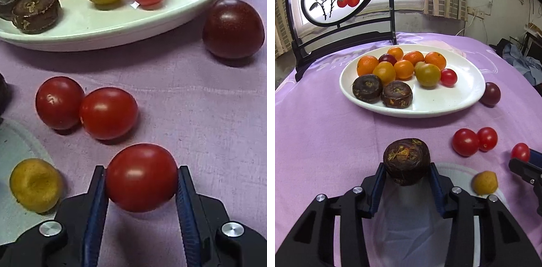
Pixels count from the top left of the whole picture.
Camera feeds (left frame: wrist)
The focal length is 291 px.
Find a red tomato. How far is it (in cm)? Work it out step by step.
Position in the image: (141, 177)
Edge pixels: (106, 177), (177, 177)
Apparent span = 177 - 106 = 71 px
Physical span ~ 2.8 cm
Distance from the camera = focal length * physical span / apparent span = 291 * 2.8 / 71 = 11.5 cm
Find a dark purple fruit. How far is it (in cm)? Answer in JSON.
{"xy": [233, 27], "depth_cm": 16.9}
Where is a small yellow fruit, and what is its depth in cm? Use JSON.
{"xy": [35, 185], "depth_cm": 12.8}
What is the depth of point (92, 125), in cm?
15.1
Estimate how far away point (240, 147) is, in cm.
14.9
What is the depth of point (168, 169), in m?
0.109
